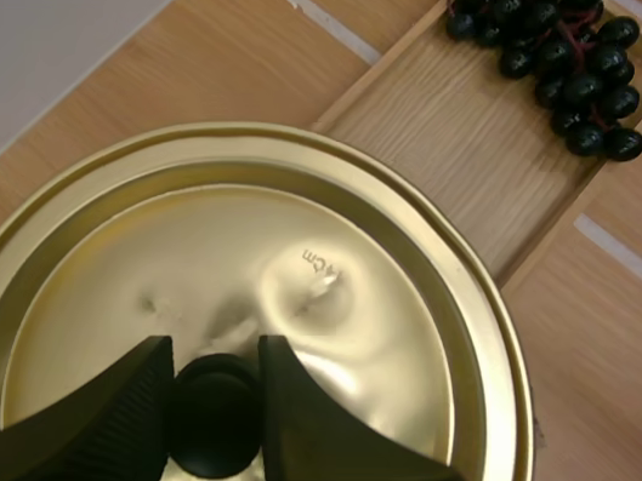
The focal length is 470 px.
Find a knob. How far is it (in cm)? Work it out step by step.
Position in the image: (215, 421)
Opposite edges: (213, 355), (213, 479)
Size in pixels = 479 − 355 = 124 px
Real size ≈ 2.9 cm
Distance = focal length × real size ÷ size in pixels = 470 × 2.9 ÷ 124 = 11.0 cm
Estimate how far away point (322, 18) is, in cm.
34.3
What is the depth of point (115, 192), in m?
0.145
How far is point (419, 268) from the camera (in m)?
0.141
